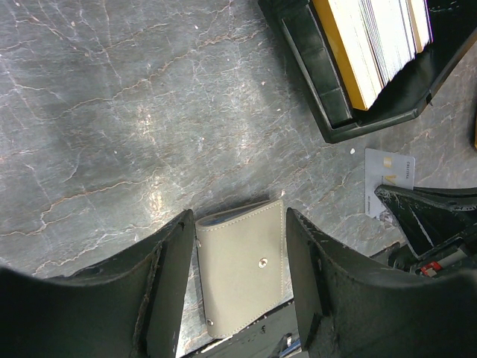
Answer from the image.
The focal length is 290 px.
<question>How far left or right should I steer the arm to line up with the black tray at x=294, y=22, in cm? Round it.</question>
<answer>3 to the right</answer>
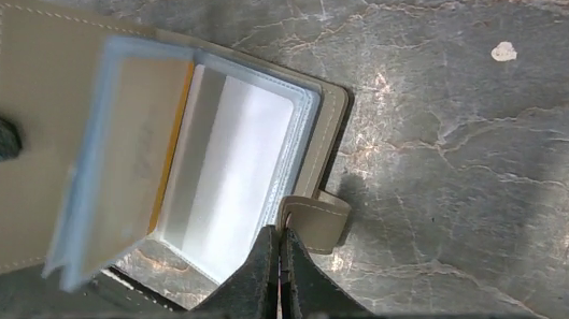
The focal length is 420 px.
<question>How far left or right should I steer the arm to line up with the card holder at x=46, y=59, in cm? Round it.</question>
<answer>8 to the left</answer>
